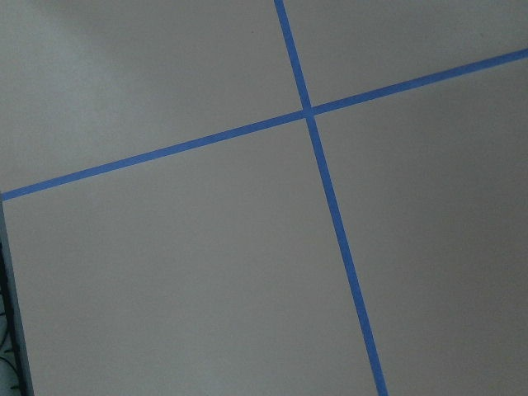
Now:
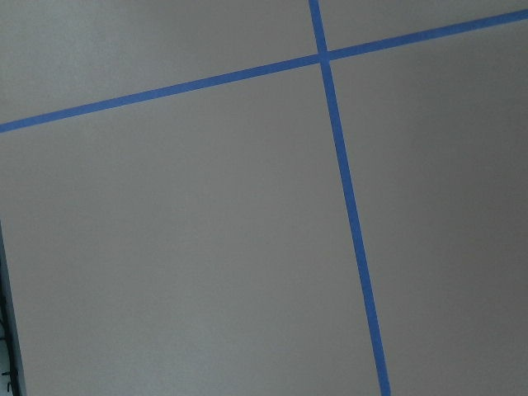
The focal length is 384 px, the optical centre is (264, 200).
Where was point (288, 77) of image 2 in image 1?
[277, 132]
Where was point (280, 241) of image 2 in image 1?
[279, 287]
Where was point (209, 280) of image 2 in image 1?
[214, 329]
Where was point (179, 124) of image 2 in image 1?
[178, 182]
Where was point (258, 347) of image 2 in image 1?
out of view
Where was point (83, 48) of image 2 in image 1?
[88, 116]
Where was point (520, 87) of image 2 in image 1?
[495, 129]
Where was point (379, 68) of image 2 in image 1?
[360, 119]
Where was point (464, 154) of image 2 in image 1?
[448, 195]
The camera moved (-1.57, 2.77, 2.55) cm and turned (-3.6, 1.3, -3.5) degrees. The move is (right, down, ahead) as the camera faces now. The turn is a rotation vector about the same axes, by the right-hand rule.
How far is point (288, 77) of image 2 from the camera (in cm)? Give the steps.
Same point in image 1: (277, 132)
Lens distortion: small
Without the rotation = (277, 132) rotated by (3.6, -1.3, 3.5) degrees = (273, 108)
Parallax in y = 108 − 77 = 31 px
Pixels from centre = 108 − 200 = -92 px
Depth = (focal length × move down − pixels from centre × move ahead) ÷ parallax = (384 × 2.77 − (-92) × 2.55) ÷ 31 = (1063.68 − (-234.6)) ÷ 31 = 1298.28 ÷ 31 = 41.9 cm
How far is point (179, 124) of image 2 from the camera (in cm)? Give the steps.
Same point in image 1: (178, 182)
Lens distortion: small
Without the rotation = (178, 182) rotated by (3.6, -1.3, 3.5) degrees = (170, 152)
Parallax in y = 152 − 124 = 28 px
Pixels from centre = 152 − 200 = -48 px
Depth = (focal length × move down − pixels from centre × move ahead) ÷ parallax = (384 × 2.77 − (-48) × 2.55) ÷ 28 = (1063.68 − (-122.4)) ÷ 28 = 1186.08 ÷ 28 = 42.4 cm
